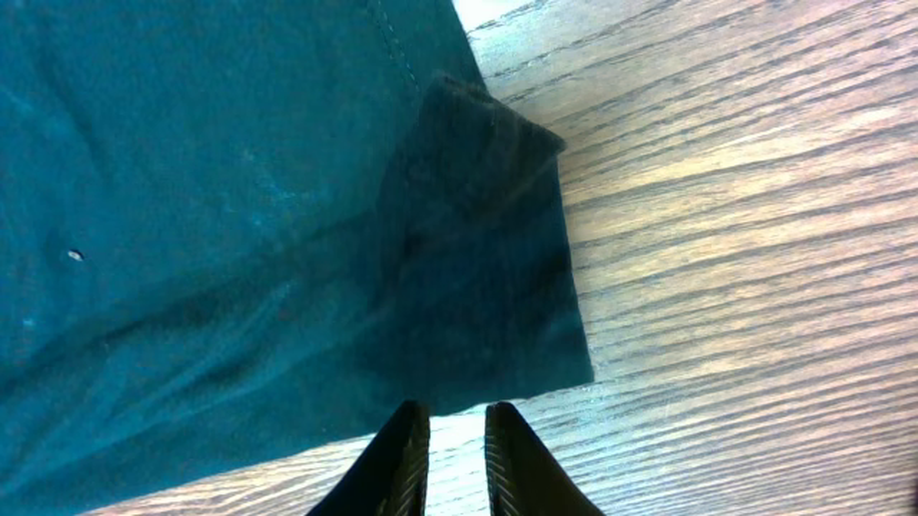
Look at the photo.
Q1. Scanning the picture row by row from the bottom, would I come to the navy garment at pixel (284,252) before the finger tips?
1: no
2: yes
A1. 1

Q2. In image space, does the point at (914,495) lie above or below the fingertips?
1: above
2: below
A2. 2

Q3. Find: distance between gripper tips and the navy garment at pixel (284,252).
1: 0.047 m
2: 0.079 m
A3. 2

